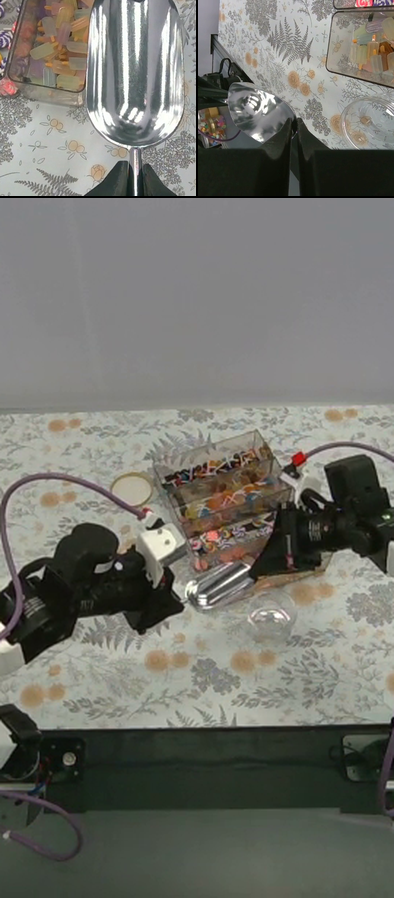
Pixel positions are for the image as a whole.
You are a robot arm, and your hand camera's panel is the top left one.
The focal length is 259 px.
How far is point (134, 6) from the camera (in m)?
0.15
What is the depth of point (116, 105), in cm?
14.5
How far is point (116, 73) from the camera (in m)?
0.15
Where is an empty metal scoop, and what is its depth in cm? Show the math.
Position in the image: (135, 62)
Edge pixels: (95, 128), (177, 128)
Apparent size = 177 - 95 = 82 px
Actual size ~ 4.7 cm
Distance = focal length * actual size / apparent size = 259 * 4.7 / 82 = 14.8 cm
